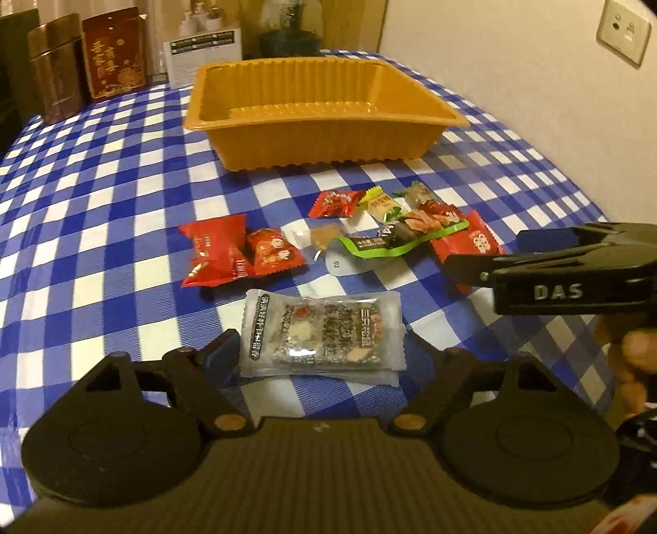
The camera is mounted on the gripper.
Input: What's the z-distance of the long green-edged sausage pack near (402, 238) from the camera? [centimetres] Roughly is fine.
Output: 19 cm.
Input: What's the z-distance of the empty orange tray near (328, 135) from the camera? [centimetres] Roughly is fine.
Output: 26 cm.
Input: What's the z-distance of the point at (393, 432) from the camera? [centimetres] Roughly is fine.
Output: 6 cm.
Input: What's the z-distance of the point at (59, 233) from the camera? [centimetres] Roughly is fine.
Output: 20 cm.
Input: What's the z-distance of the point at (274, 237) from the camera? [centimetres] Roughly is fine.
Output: 20 cm.
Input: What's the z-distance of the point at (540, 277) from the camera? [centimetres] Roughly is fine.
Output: 10 cm.
